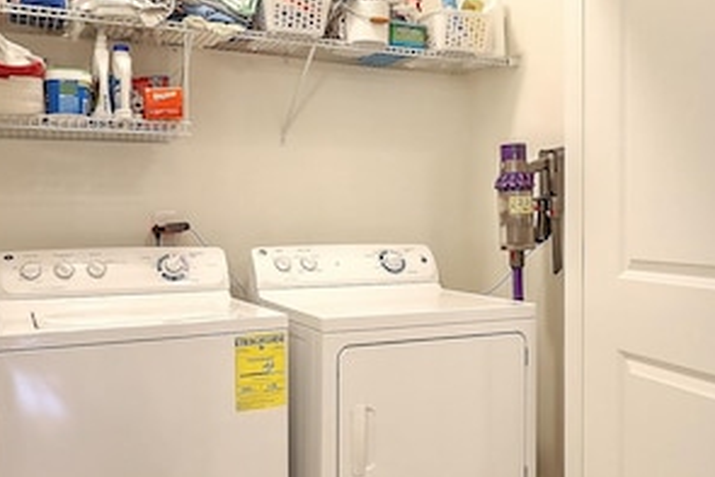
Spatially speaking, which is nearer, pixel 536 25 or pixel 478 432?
pixel 478 432

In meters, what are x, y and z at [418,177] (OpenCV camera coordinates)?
(0.24, -0.25, 2.63)

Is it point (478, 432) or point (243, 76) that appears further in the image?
point (243, 76)

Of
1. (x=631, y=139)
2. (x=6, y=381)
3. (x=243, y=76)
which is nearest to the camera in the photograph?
(x=6, y=381)

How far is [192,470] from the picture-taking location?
1.52 meters

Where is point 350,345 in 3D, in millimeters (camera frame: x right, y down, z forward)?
(-26, 277, 1658)

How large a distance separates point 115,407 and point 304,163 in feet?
4.00

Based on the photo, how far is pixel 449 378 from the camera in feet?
5.88

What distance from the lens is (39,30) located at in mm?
1851

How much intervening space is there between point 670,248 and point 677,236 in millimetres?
35

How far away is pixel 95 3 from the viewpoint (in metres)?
1.68

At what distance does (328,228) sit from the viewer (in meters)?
2.44

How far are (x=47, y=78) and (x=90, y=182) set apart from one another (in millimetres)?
409

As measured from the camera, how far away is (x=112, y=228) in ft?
6.73

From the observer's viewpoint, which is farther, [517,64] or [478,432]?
[517,64]

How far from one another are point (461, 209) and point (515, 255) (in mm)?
590

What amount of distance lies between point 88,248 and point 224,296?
47 cm

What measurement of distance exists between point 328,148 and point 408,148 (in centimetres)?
37

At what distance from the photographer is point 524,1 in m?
2.40

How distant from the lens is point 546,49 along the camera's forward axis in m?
2.32

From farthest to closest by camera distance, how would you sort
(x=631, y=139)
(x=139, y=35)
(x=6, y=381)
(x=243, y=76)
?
(x=243, y=76)
(x=139, y=35)
(x=631, y=139)
(x=6, y=381)

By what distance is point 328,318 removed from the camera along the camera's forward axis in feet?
5.39

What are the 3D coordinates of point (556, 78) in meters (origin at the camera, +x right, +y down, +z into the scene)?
(0.70, -0.57, 2.29)
